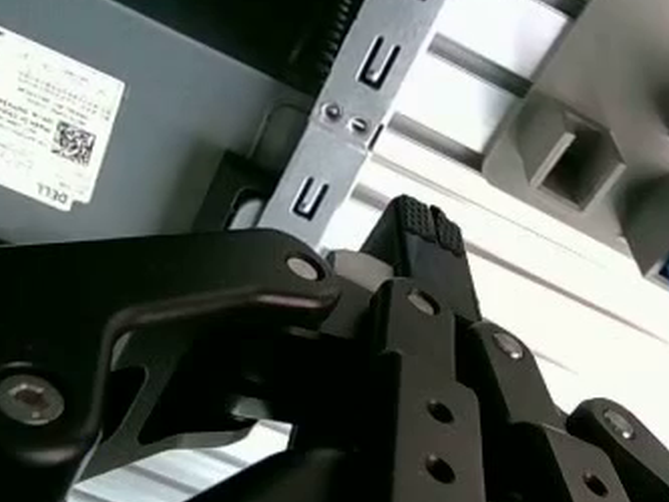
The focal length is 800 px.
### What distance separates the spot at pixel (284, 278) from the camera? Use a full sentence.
The distance between the camera and the spot at pixel (284, 278) comes out to 4.4 inches.

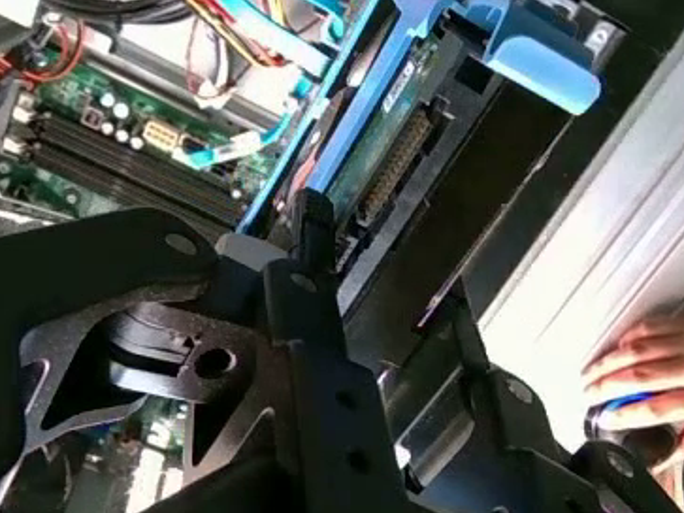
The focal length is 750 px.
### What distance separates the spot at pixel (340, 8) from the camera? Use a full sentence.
The distance between the camera and the spot at pixel (340, 8) comes out to 13.5 inches.

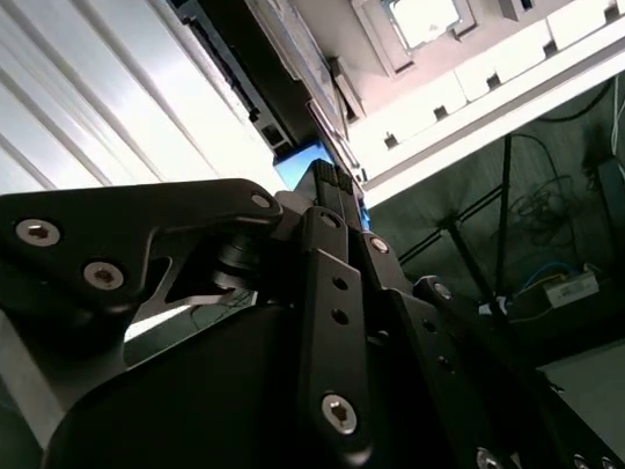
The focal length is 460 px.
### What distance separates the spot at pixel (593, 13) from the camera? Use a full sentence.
The distance between the camera and the spot at pixel (593, 13) comes out to 11.7 inches.

